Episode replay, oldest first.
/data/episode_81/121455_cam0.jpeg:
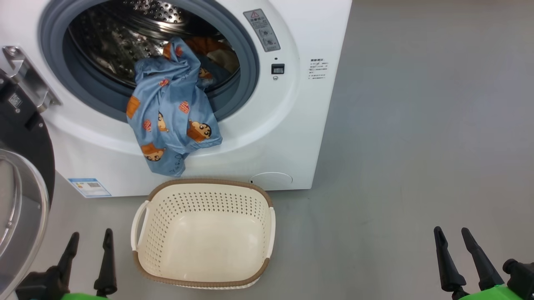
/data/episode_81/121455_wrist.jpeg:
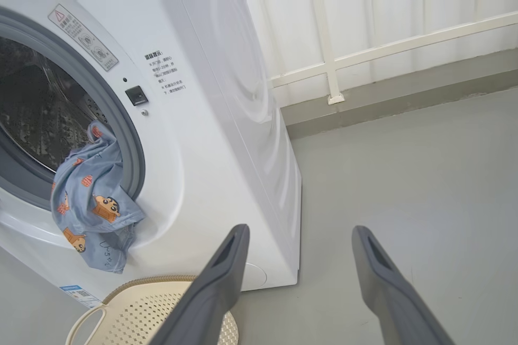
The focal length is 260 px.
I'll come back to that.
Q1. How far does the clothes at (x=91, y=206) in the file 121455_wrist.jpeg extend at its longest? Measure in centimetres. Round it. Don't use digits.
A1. twenty-three centimetres

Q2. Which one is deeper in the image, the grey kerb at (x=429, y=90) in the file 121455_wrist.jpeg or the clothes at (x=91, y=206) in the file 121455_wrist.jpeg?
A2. the grey kerb

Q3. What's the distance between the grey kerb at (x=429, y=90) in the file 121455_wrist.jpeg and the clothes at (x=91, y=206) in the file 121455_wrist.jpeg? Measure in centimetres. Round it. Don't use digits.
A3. ninety-nine centimetres

